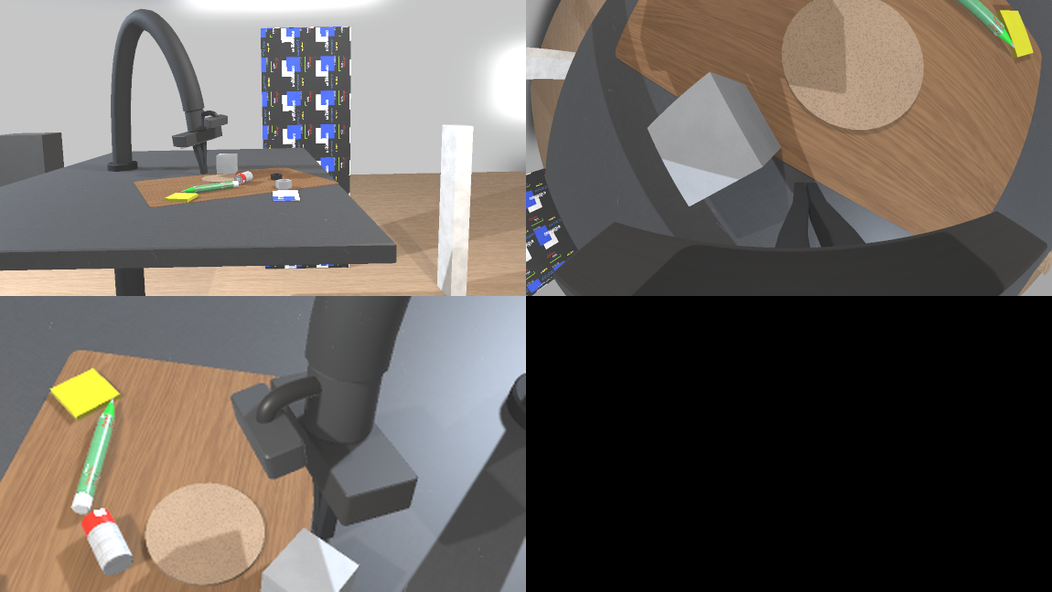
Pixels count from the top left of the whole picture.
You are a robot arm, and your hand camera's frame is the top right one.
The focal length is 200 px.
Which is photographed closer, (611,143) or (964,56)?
(964,56)

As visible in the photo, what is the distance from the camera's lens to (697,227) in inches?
6.50

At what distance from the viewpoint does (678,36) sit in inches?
5.30

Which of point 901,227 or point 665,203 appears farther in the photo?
point 665,203

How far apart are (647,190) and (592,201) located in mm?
163

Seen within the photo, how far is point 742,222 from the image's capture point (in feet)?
0.514

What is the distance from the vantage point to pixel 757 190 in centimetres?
15.0

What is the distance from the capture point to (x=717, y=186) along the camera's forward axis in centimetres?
9.5

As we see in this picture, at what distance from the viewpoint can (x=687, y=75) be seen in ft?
0.458

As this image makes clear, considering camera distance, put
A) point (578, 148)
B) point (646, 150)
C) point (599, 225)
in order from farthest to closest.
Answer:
point (599, 225)
point (578, 148)
point (646, 150)

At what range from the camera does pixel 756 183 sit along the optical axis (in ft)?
0.487

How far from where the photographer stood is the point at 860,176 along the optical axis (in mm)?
136

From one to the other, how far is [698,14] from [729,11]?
0.030 metres

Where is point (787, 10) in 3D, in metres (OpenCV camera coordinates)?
(-0.001, -0.100, 0.122)

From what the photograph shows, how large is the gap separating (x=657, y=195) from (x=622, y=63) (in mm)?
148

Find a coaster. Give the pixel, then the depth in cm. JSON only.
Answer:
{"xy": [853, 62], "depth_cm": 12.0}

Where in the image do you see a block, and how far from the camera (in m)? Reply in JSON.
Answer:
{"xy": [712, 137], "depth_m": 0.090}

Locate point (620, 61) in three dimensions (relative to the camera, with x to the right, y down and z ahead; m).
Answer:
(-0.182, -0.094, 0.147)

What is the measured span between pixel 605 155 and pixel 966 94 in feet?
1.234
